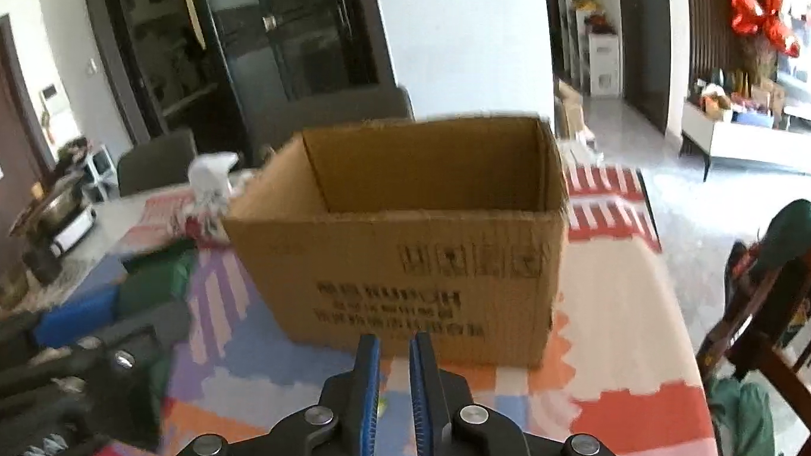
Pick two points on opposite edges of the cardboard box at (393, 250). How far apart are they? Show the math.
True size ≈ 20.1 cm
Opposite edges: (387, 354), (401, 122)
Apparent size = sqrt((401 - 387)^2 + (354 - 122)^2) = 232 px
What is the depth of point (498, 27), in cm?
110.6
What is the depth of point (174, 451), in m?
0.25
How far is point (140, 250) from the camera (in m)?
0.58
